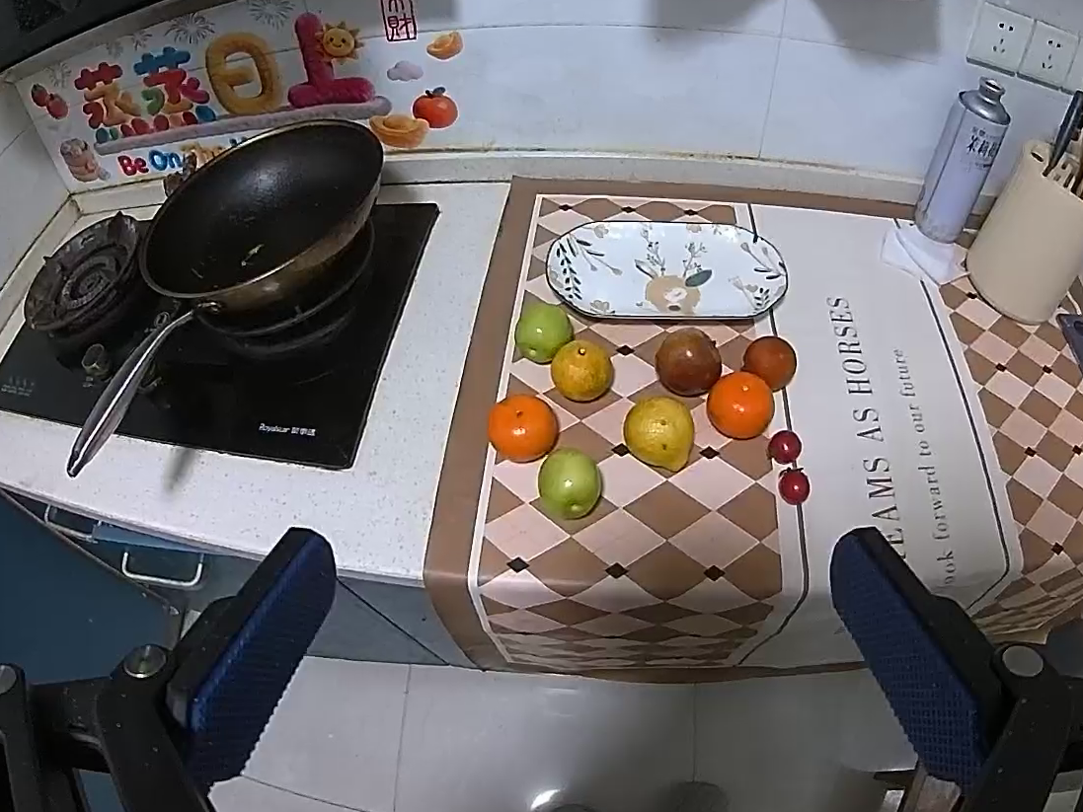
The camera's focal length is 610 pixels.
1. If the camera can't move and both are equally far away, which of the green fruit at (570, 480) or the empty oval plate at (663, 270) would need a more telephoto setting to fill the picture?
The green fruit.
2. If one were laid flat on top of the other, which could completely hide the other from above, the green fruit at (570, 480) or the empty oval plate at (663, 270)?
The empty oval plate.
